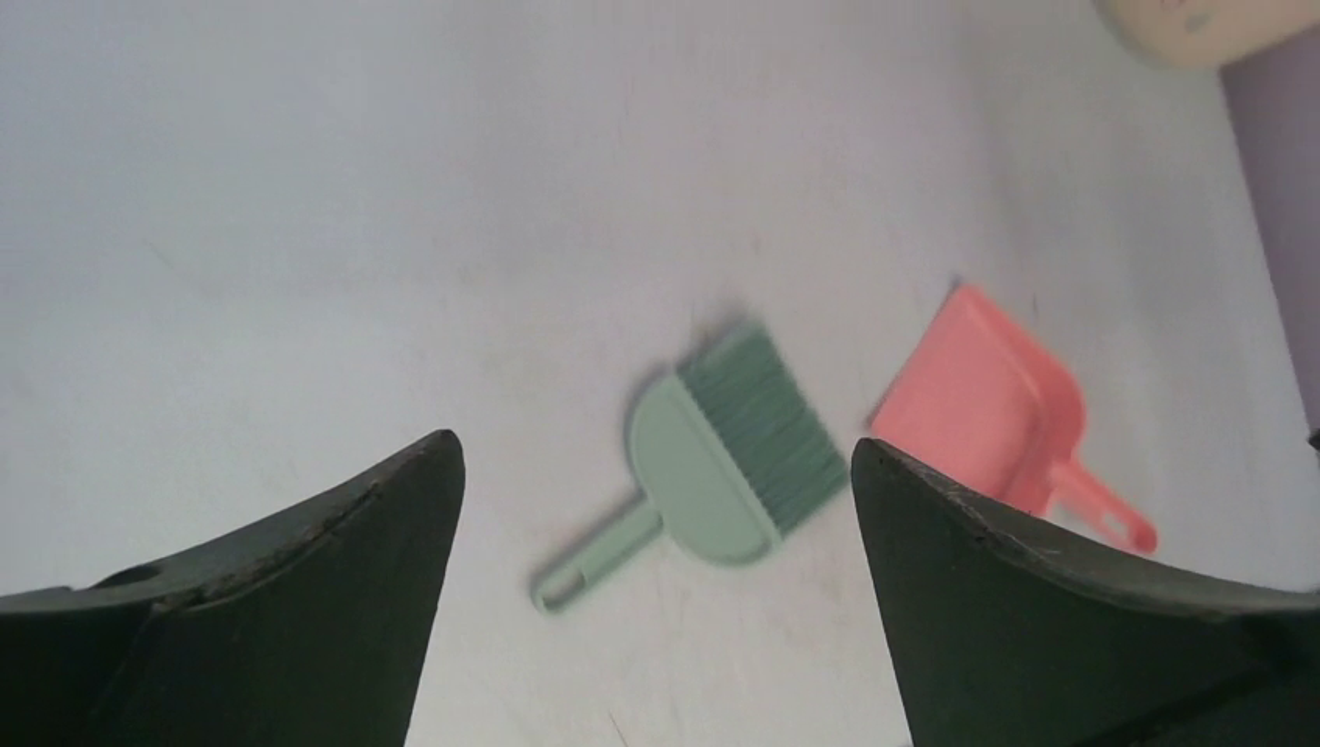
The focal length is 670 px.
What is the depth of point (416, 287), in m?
0.34
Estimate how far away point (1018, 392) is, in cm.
48.5
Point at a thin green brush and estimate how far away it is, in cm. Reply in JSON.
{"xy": [740, 467], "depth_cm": 39.3}
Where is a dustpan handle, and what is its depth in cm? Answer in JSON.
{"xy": [1084, 494], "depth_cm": 49.2}
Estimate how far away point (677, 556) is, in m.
0.37
